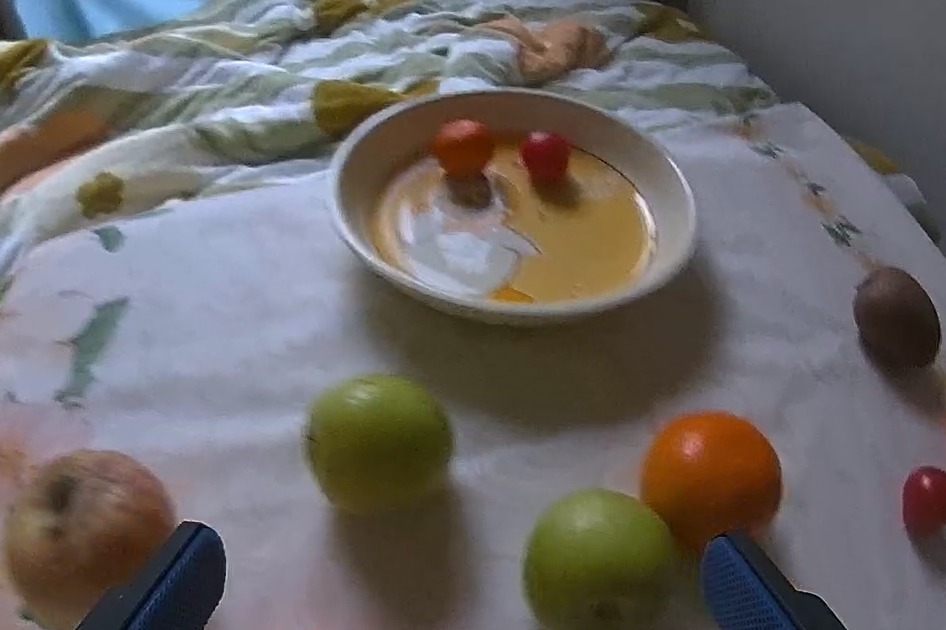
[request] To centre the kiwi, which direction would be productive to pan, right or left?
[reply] right
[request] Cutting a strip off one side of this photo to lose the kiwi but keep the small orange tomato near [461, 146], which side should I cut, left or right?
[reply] right
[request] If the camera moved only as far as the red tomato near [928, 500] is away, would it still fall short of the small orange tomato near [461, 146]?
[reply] yes
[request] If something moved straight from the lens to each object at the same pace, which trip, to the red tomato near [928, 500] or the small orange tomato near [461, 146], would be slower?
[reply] the small orange tomato
